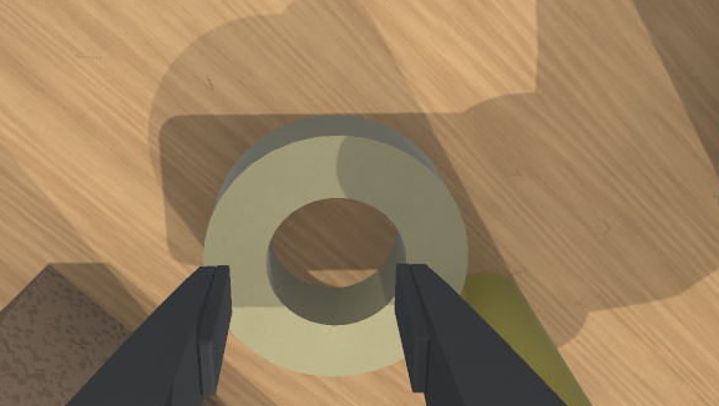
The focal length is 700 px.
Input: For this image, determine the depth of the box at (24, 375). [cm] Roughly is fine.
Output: 14cm.
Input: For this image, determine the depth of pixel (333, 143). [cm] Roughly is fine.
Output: 15cm.
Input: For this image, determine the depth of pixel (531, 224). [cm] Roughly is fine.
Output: 18cm.
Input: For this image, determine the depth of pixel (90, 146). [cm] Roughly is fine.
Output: 16cm.
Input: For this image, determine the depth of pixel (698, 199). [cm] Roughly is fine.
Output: 18cm.
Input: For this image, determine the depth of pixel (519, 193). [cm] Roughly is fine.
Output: 18cm.
